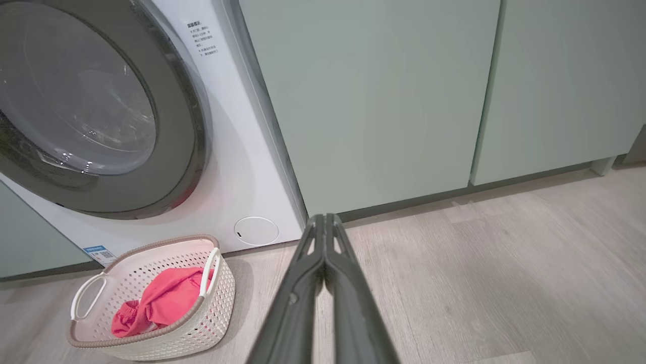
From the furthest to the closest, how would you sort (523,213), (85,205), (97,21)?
(523,213) > (85,205) > (97,21)

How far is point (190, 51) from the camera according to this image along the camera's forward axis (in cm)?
38.5

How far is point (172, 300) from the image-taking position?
525 mm

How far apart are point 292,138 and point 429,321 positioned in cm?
46.3

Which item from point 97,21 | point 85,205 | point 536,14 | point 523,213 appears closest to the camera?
point 97,21

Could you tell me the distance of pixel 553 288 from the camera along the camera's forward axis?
1.582 ft

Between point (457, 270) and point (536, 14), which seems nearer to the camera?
point (536, 14)

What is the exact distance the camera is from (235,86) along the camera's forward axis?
1.396 ft

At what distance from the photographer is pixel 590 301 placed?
17.61 inches

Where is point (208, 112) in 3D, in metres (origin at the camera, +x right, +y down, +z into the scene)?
(-0.211, -0.164, 0.445)

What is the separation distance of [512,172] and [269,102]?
24.05 inches

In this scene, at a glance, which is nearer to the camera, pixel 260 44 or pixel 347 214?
pixel 260 44

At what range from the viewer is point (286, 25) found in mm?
387

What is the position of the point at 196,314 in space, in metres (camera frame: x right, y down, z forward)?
(-0.234, 0.204, 0.447)

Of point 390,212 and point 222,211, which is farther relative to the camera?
point 390,212

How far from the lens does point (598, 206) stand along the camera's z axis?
1.990 feet

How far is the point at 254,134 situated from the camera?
48.4cm

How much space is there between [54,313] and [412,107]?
3.831ft

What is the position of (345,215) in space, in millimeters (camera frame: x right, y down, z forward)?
(60, 33, 677)

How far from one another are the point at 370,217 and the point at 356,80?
16.14 inches

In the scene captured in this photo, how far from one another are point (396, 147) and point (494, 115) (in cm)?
21.4

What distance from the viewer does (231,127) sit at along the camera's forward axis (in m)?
0.471

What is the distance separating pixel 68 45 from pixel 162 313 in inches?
20.08
